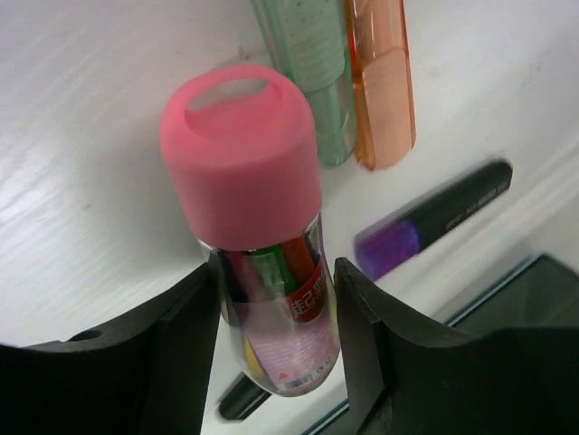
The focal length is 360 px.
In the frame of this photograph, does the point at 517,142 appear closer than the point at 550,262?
Yes

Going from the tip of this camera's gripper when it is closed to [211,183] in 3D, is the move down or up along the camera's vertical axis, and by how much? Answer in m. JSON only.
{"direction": "up", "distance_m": 0.029}

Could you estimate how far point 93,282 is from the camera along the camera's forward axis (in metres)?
0.136

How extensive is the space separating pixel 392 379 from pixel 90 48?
10.8 centimetres

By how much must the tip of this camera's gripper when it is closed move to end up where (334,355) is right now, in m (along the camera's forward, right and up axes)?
(0.002, 0.023, -0.038)

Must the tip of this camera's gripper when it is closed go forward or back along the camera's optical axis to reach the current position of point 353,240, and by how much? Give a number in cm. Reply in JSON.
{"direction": "forward", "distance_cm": 4.3}

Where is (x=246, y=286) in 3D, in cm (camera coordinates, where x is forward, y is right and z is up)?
(11.5, -1.4, -2.1)

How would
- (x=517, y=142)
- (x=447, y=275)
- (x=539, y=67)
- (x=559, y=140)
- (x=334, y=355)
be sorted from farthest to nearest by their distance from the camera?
(x=447, y=275), (x=559, y=140), (x=517, y=142), (x=539, y=67), (x=334, y=355)

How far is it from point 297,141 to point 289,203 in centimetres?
1.7

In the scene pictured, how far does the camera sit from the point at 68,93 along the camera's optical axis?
0.323 feet

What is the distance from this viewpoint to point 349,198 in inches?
6.81

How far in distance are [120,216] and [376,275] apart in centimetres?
13.1

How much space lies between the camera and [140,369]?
6.6 centimetres

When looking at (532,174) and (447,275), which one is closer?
(532,174)

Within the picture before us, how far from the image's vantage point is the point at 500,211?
0.816 ft

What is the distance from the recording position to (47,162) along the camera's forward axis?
4.16 inches

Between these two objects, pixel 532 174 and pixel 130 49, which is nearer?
pixel 130 49

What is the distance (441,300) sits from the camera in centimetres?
28.9

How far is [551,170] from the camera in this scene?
0.819 feet

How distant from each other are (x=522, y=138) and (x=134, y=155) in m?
0.213

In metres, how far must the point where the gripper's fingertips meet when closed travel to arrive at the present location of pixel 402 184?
0.081

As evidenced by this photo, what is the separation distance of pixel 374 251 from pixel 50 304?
0.146 meters

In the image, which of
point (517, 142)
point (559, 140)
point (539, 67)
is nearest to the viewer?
point (539, 67)

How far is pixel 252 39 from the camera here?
112 millimetres

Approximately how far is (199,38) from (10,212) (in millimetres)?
79

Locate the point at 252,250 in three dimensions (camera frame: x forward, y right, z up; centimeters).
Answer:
(10.5, -1.1, -0.9)

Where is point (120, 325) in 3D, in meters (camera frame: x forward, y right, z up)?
(0.081, -0.039, -0.024)
